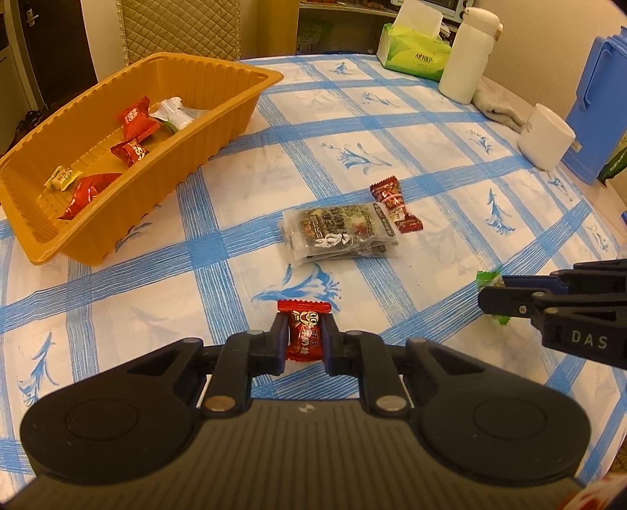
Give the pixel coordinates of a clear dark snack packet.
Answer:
[340,232]

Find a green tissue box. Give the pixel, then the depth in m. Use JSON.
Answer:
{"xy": [415, 54], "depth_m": 0.427}

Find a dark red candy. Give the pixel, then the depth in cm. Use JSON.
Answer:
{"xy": [395, 204], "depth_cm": 23.4}

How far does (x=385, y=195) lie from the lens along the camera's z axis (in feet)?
0.782

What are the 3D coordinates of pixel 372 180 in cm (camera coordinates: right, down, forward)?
(6.3, -6.5, 27.0)

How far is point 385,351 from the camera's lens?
86 millimetres

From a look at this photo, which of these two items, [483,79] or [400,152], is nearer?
[400,152]

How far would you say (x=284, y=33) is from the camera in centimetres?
80.1

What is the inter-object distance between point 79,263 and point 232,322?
146 millimetres

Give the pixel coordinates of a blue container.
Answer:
[604,102]

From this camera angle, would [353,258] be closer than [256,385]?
No

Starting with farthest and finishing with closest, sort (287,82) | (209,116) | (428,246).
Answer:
(287,82), (428,246), (209,116)

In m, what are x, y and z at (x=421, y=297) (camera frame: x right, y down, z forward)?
(0.086, 0.037, 0.203)

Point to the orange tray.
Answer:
[231,113]

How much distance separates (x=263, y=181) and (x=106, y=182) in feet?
0.484

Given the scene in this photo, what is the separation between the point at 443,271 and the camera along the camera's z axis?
0.715 feet

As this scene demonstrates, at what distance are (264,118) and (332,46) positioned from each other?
3.802 feet

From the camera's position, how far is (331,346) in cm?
10.1

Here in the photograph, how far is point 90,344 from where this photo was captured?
15.7 cm

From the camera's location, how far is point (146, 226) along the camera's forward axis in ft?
0.710

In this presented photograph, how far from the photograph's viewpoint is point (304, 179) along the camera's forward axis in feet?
0.856

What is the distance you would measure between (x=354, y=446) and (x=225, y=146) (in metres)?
0.288

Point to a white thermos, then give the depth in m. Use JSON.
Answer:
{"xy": [468, 54], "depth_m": 0.351}
